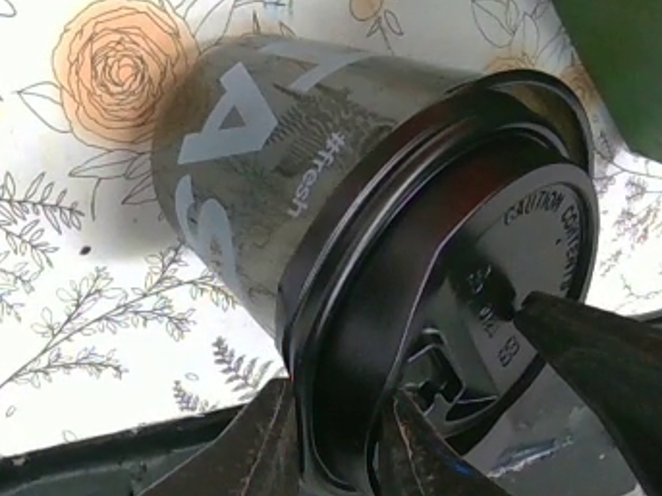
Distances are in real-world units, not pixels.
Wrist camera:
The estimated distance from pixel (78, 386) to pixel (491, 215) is 15.3 cm.
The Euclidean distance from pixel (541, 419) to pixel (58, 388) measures 25.9 cm.
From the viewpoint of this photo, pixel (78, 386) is 23.1 cm away.
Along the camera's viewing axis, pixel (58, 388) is 22.7 cm out.
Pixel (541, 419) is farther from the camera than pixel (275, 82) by 21.7 cm.
